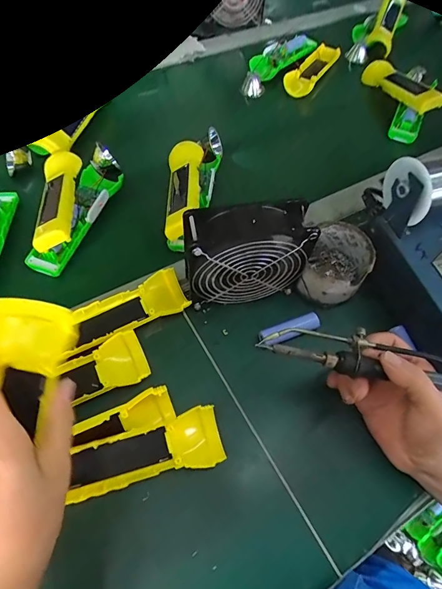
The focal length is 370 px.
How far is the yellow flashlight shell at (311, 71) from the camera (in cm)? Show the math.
Edges: (289, 96), (339, 47)
Physical size ≈ 12.3 cm
Apparent size = √((339 − 289)² + (96 − 47)²) = 70 px
Distance from the camera = focal length × physical size / apparent size = 370 × 12.3 / 70 = 65.0 cm
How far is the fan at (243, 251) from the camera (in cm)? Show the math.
Edges: (183, 234), (320, 234)
Physical size ≈ 13.8 cm
Apparent size = 320 − 183 = 137 px
Distance from the camera = focal length × physical size / apparent size = 370 × 13.8 / 137 = 37.3 cm
